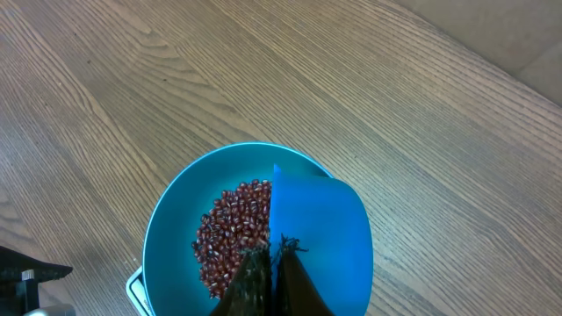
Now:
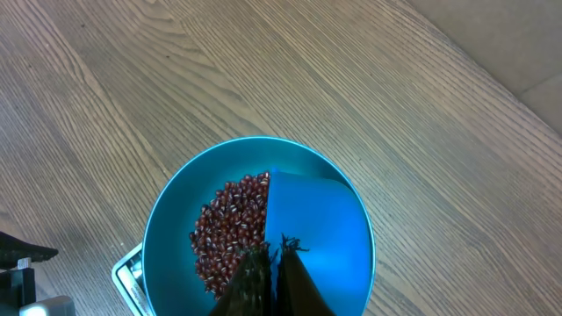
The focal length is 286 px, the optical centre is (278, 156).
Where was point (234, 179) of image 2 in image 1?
[231, 188]
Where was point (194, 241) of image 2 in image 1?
[197, 250]
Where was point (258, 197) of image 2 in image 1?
[253, 203]
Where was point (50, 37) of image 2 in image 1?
[61, 76]
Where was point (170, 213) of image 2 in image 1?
[169, 224]
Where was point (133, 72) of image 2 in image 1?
[135, 98]
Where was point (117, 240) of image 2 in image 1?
[130, 255]
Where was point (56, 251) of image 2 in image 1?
[70, 268]
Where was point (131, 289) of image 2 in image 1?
[144, 301]
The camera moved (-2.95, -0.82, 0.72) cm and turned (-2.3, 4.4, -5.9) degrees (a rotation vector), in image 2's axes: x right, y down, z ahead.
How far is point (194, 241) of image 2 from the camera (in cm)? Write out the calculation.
In image 1: (197, 250)
Lens distortion: small
With the camera's turn undone = (197, 250) rotated by (2.3, -4.4, 5.9) degrees = (165, 230)
Shift in x = 165 - 194 = -29 px
Pixels from centre = 165 - 278 = -113 px
Depth = (focal length * move right - pixels from centre * move ahead) / shift = (286 * (-2.95) - (-113) * 0.72) / (-29) = (-843.7 - (-81.36)) / (-29) = -762.34 / (-29) = 26.3 cm
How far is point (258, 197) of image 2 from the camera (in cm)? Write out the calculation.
In image 1: (253, 203)
Lens distortion: small
With the camera's turn undone = (253, 203) rotated by (2.3, -4.4, 5.9) degrees = (227, 188)
Shift in x = 227 - 258 = -31 px
Pixels from centre = 227 - 278 = -51 px
Depth = (focal length * move right - pixels from centre * move ahead) / shift = (286 * (-2.95) - (-51) * 0.72) / (-31) = (-843.7 - (-36.72)) / (-31) = -806.98 / (-31) = 26.0 cm
